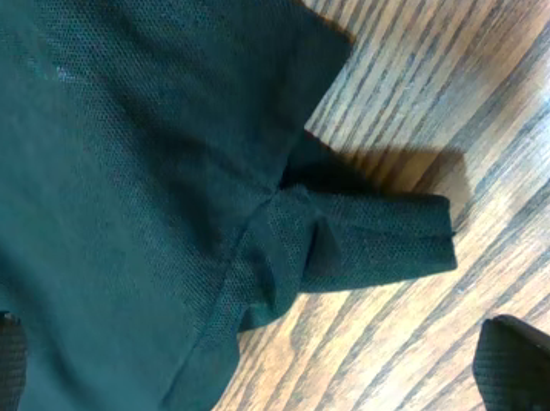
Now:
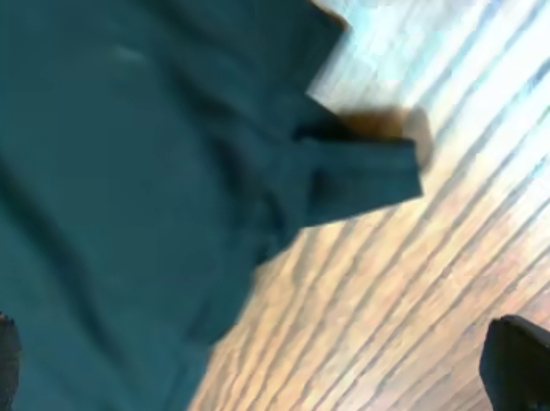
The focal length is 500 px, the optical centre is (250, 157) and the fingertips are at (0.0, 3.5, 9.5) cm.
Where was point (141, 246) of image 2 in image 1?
[108, 300]
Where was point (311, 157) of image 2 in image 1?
[305, 208]
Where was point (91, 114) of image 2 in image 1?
[30, 143]
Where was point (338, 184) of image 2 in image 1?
[342, 245]
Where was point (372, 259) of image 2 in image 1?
[390, 331]
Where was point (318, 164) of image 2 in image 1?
[315, 218]
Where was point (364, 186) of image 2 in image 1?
[377, 249]
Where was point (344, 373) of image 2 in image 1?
out of view
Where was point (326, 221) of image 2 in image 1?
[327, 290]
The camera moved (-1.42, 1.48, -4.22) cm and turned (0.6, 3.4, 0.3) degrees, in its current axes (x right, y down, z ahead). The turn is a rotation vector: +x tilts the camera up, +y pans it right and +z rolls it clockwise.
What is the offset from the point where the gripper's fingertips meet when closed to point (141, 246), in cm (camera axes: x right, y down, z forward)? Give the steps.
Match in image 1: (108, 300)
Lens distortion: small
Without the rotation = (108, 300) rotated by (-0.6, -3.4, -0.3) degrees = (76, 309)
Shift in x = 76 − 141 = -65 px
Pixels from centre = 76 − 250 = -174 px
Depth = (focal length × move right − pixels from centre × move ahead) / shift = (500 × (-1.42) − (-174) × (-4.22)) / (-65) = (-710 − 734.28) / (-65) = -1444.28 / (-65) = 22.2 cm
Right of the camera = (x − centre x) × depth / focal length = (141 − 250) × 22.2 / 500 = -4.8 cm
Down from the camera = (y − centre y) × depth / focal length = (246 − 157) × 22.2 / 500 = 4.0 cm
From the fingertips = (right, down, depth) − fingertips = (-4.8, 4.0, 22.2) − (0.0, 3.5, 9.5) = (-4.8, 0.5, 12.7) cm
Between the fingers? no
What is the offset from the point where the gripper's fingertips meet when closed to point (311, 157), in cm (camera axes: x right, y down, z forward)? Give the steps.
Match in image 1: (305, 208)
Lens distortion: small
Without the rotation = (305, 208) rotated by (-0.6, -3.4, -0.3) degrees = (275, 213)
Shift in y = 213 − 157 = 56 px
Pixels from centre = 213 − 157 = 56 px
Depth = (focal length × move down − pixels from centre × move ahead) / shift = (500 × 1.48 − 56 × (-4.22)) / 56 = (740 − (-236.32)) / 56 = 976.32 / 56 = 17.4 cm
Right of the camera = (x − centre x) × depth / focal length = (311 − 250) × 17.4 / 500 = 2.1 cm
Down from the camera = (y − centre y) × depth / focal length = (157 − 157) × 17.4 / 500 = 0.0 cm
From the fingertips = (right, down, depth) − fingertips = (2.1, 0.0, 17.4) − (0.0, 3.5, 9.5) = (2.1, -3.5, 7.9) cm
Between the fingers? no
